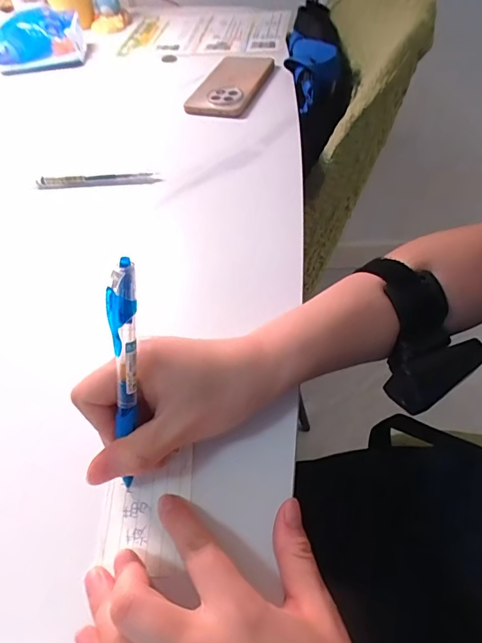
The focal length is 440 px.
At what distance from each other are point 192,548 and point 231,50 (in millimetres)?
673

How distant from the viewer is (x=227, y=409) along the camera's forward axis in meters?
0.249

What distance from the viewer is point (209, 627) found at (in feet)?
0.615

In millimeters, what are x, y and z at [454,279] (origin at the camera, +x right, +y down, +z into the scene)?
(145, -29, 298)

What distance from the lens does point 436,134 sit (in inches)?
40.05

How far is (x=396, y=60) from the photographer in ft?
1.436

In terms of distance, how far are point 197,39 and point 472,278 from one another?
0.620m

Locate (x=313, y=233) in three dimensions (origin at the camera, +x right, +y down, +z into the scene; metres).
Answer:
(0.102, -0.125, 0.620)

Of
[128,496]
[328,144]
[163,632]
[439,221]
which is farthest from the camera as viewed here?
[439,221]

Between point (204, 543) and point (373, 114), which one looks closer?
point (204, 543)

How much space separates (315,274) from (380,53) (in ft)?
1.071

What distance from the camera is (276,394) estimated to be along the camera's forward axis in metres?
0.261

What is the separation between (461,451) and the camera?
0.496 metres

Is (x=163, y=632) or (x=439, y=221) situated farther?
(x=439, y=221)

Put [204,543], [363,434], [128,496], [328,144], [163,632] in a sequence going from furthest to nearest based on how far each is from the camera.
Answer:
[363,434] → [328,144] → [128,496] → [204,543] → [163,632]

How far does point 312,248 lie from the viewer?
2.129 ft

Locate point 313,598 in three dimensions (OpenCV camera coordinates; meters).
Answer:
(0.035, 0.132, 0.209)

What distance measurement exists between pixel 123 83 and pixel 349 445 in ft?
2.641

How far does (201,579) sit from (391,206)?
48.70 inches

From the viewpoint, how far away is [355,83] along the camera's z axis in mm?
573

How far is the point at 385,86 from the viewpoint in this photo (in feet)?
1.521

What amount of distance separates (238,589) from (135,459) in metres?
0.080
